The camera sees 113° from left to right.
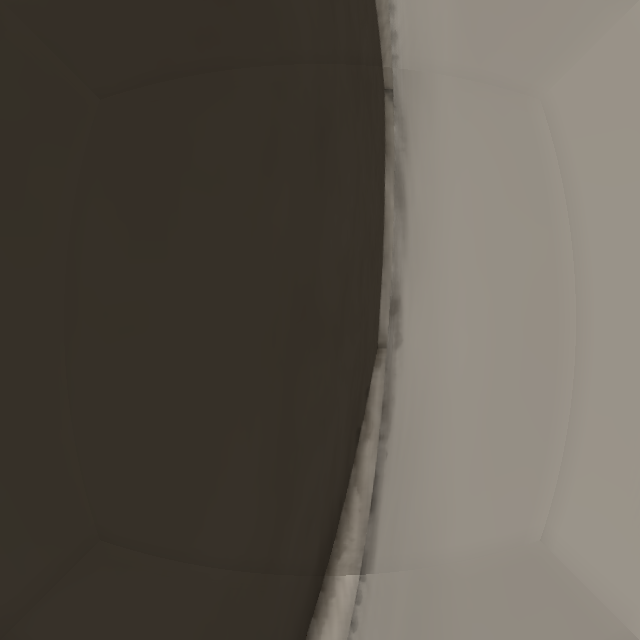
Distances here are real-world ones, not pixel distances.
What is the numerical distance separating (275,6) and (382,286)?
398.3 cm

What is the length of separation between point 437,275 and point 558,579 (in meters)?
0.092

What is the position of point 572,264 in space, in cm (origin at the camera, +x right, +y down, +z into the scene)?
(2.0, -0.4, 2.0)

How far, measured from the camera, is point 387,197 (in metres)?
3.906

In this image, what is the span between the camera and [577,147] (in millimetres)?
17

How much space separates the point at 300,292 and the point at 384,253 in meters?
3.823

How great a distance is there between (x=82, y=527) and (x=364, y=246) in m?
1.231

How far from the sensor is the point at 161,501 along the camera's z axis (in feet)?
0.464

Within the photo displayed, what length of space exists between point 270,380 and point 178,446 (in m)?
0.149

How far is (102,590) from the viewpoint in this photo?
0.087 m

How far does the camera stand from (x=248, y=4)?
164 millimetres

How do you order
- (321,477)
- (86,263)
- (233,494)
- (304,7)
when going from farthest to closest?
(321,477)
(304,7)
(233,494)
(86,263)

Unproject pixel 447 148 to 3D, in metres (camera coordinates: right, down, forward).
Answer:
(0.035, -0.047, 0.075)

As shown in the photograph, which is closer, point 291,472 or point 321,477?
point 291,472

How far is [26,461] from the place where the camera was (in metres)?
0.069

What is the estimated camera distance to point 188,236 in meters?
0.161

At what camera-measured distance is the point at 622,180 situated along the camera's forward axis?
13 mm

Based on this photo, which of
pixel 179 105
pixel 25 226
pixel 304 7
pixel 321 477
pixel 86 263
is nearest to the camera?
pixel 25 226

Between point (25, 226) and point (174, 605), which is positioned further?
point (174, 605)

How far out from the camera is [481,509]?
3.3cm

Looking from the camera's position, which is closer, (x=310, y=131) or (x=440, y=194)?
(x=440, y=194)

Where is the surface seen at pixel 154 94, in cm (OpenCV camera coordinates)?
(-7.7, -10.4, 11.2)

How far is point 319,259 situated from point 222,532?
378mm
